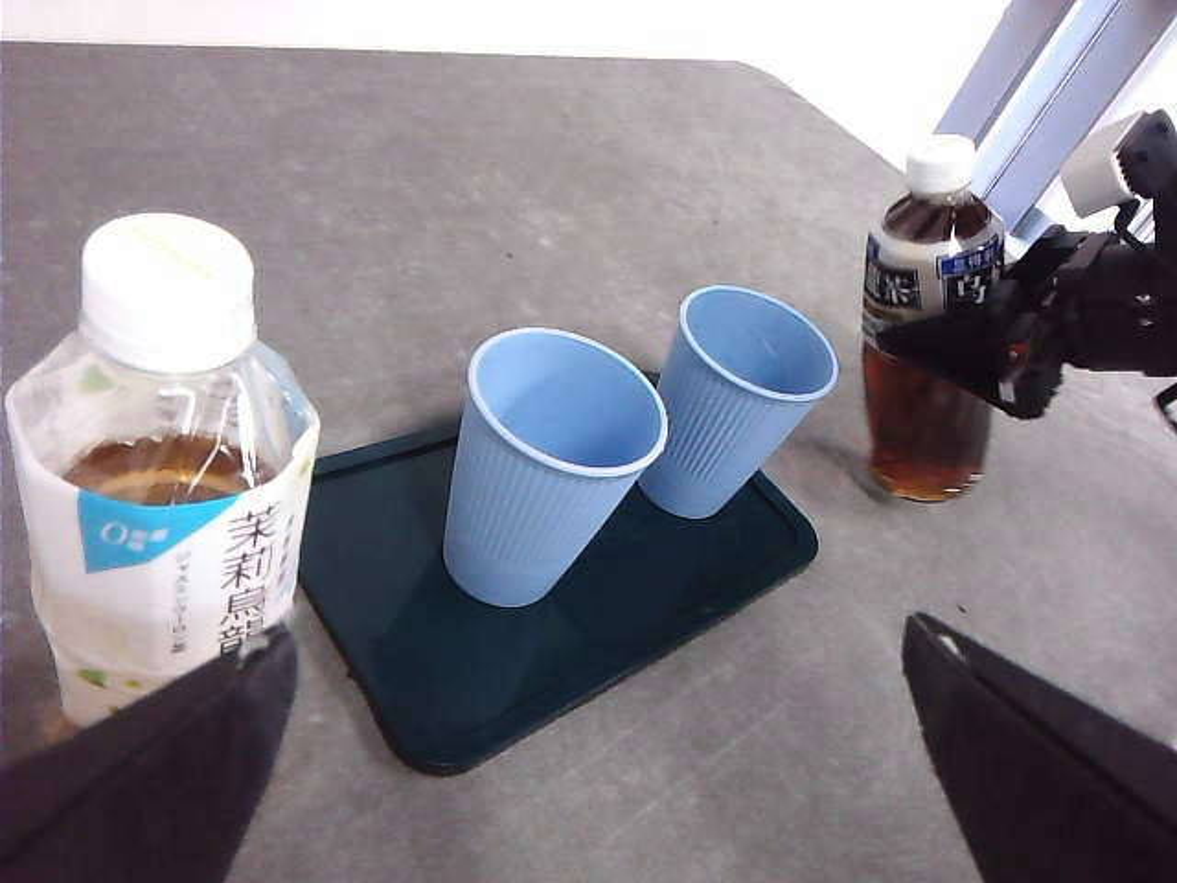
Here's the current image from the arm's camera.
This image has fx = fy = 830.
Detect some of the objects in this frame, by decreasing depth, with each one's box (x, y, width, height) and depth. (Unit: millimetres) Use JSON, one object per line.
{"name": "light blue cup", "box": [640, 285, 199, 234], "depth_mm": 454}
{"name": "clear tea bottle", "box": [863, 136, 141, 366], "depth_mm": 416}
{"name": "light blue cup", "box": [443, 327, 225, 280], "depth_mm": 382}
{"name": "dark green tray", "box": [300, 427, 518, 347], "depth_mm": 350}
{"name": "clear tea bottle", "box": [6, 213, 312, 512], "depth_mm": 171}

